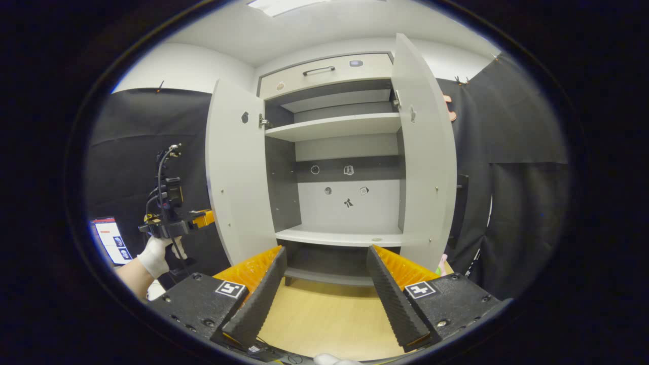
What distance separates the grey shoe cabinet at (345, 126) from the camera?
about 20.5 in

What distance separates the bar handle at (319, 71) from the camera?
about 16.2 in

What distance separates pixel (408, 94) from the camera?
about 9.5 in

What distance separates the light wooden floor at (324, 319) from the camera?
about 19.8 in

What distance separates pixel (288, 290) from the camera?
about 28.1 in

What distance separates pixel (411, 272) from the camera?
about 3.6 in

